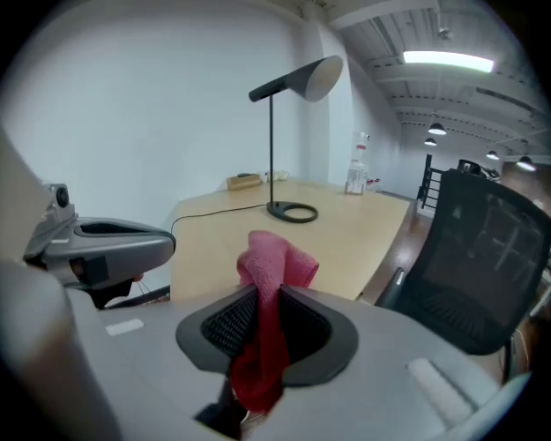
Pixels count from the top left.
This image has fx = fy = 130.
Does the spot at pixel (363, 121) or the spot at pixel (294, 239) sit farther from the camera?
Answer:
The spot at pixel (363, 121).
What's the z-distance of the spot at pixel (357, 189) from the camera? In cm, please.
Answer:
66.3 centimetres.
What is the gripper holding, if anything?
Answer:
a red cloth
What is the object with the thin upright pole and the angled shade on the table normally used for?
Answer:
giving light
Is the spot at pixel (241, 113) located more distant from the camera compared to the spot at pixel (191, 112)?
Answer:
Yes.
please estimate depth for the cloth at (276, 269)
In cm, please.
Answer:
10.9 centimetres.
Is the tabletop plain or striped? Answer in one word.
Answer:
plain
